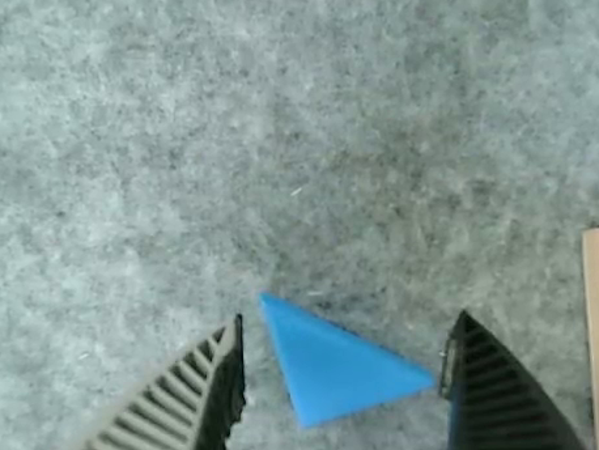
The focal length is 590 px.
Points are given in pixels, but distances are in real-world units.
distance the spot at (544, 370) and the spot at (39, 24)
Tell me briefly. About 146 millimetres apart.
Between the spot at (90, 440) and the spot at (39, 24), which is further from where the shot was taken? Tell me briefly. The spot at (39, 24), it's more distant.
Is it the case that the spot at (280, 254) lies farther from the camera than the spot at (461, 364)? yes
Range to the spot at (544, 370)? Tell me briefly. Maybe 149 millimetres.
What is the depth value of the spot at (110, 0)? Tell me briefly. 139 millimetres, roughly.
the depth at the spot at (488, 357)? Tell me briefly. The depth is 112 millimetres.
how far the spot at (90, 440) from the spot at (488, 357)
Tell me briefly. Looks like 72 millimetres.
